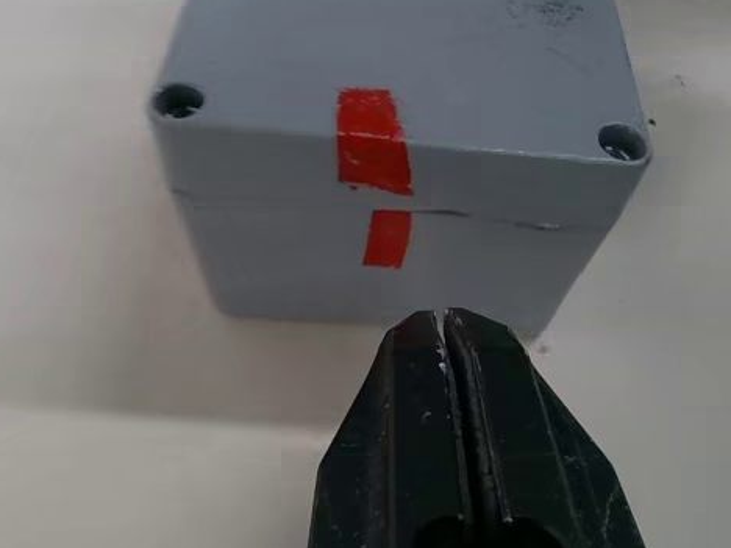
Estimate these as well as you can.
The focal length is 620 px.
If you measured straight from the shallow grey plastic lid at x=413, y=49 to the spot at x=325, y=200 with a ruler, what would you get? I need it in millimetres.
31 mm
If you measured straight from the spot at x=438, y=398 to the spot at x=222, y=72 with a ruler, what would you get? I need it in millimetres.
63 mm
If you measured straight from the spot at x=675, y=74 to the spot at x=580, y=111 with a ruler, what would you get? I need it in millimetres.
119 mm
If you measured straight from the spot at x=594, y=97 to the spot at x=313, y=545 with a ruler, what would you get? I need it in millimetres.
83 mm
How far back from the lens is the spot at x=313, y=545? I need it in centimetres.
5.8 cm
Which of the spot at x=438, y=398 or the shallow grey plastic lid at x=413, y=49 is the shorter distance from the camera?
the spot at x=438, y=398
